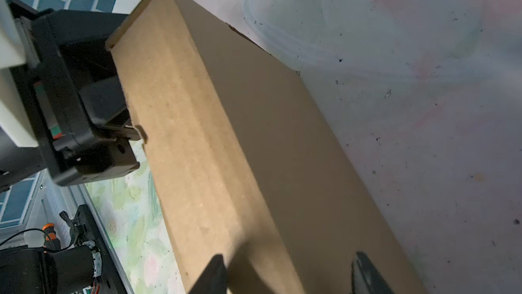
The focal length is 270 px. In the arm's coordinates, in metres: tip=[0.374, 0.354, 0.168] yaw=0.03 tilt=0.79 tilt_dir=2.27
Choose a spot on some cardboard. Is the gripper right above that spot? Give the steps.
Cardboard: pixel (264, 197)
Spot straight below the gripper: (282, 268)
Error right in the image ≈ -0.007 m
Error up in the image ≈ 0.022 m
Image right, in the arm's axes = (cos(yaw), sin(yaw)) = (cos(0.03), sin(0.03)) = (1.000, 0.030)
Image up, in the arm's axes = (-sin(yaw), cos(yaw)) = (-0.030, 1.000)
Move = error right · image right + error up · image up = -0.007 · (1.000, 0.030) + 0.022 · (-0.030, 1.000) = (-0.008, 0.022) m
Target = tip + move = (0.374, 0.354) + (-0.008, 0.022) = (0.366, 0.376) m
Distance to move = √((-0.008)² + 0.022²) = 0.023 m
Lined up (within 0.02 m)? 0.023 ≥ 0.02, so no
